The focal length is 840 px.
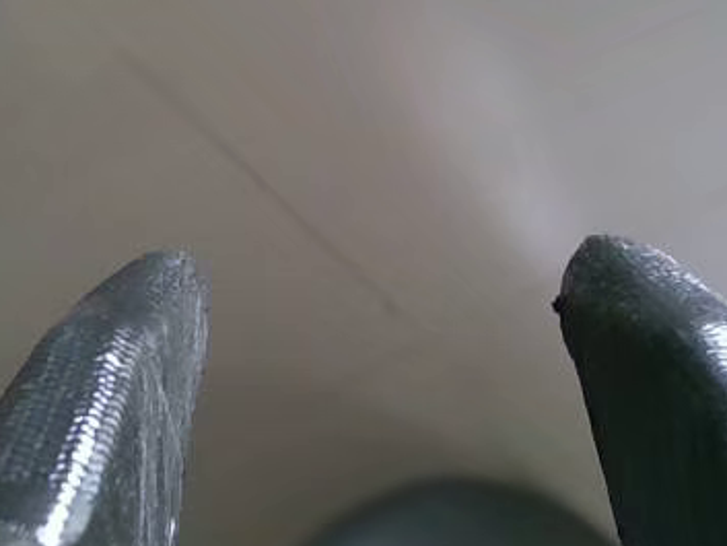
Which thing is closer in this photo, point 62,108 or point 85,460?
point 85,460

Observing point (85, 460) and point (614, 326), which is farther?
point (614, 326)

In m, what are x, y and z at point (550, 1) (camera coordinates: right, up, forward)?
(0.062, 0.090, 0.274)

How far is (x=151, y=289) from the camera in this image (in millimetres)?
84

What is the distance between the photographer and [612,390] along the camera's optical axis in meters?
0.088

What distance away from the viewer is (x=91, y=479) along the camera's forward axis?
0.062 metres

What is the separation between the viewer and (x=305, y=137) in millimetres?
309

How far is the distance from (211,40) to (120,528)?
0.239m

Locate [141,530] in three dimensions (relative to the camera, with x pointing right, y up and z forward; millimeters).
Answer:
(-19, -22, 72)

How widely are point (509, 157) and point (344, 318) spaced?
0.105m

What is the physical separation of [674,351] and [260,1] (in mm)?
227

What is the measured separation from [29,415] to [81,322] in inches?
0.49

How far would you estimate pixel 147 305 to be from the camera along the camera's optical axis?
80 mm

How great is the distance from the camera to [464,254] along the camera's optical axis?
1.146 feet

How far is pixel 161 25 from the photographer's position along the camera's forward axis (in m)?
0.276

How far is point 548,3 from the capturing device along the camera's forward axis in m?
0.274

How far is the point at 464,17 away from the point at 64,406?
24.0 centimetres

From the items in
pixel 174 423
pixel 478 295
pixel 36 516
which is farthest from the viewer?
pixel 478 295

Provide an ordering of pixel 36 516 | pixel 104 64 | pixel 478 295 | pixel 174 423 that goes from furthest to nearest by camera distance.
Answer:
pixel 478 295
pixel 104 64
pixel 174 423
pixel 36 516

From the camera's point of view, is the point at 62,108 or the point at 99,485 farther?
the point at 62,108

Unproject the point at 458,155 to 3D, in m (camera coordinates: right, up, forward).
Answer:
(0.035, 0.045, 0.316)

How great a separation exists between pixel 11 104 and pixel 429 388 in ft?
0.737

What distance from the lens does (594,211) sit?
33.4 cm
